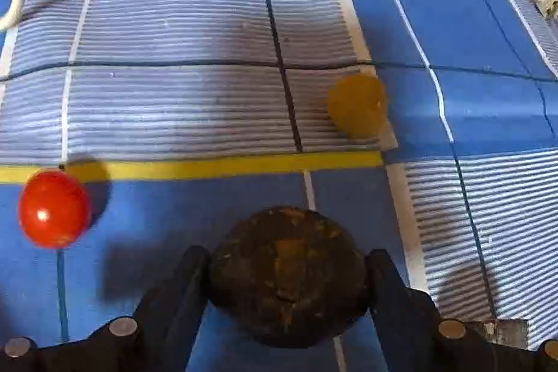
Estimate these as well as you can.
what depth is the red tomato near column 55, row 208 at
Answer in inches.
approx. 3.8in
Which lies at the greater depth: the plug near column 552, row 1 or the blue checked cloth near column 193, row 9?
the plug
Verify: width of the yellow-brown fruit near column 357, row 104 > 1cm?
yes
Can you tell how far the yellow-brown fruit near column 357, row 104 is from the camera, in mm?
approx. 144mm
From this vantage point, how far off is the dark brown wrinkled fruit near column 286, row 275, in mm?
approx. 100mm
